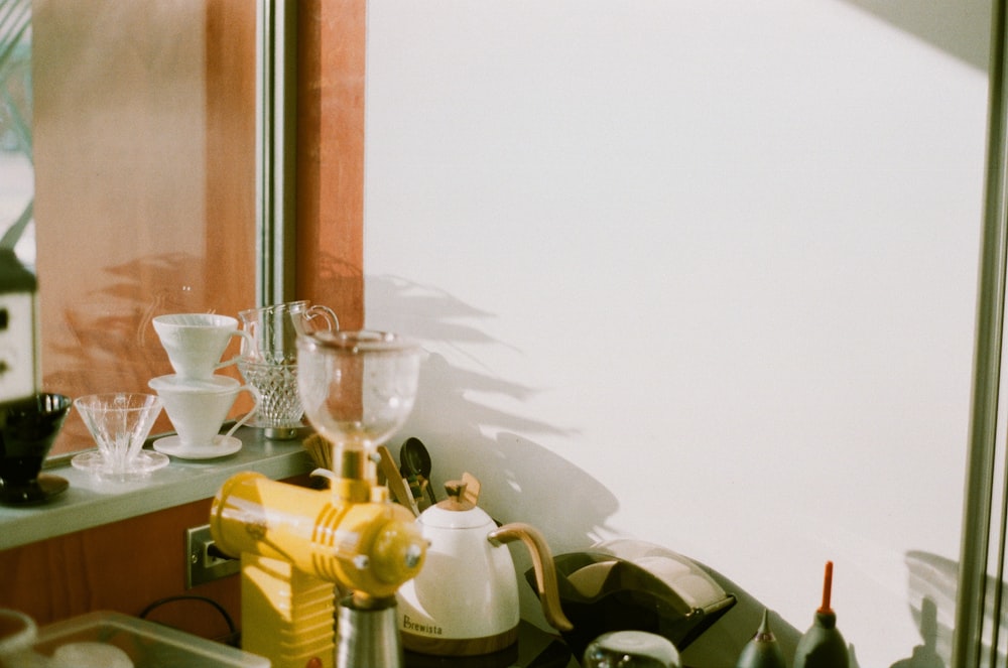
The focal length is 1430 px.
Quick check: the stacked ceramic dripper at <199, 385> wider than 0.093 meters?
Yes.
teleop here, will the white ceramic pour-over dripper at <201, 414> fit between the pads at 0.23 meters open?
Yes.
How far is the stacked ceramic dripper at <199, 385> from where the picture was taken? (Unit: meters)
1.83
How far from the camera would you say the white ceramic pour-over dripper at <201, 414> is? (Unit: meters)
1.82
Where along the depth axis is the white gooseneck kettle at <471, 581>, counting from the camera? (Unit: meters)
1.69
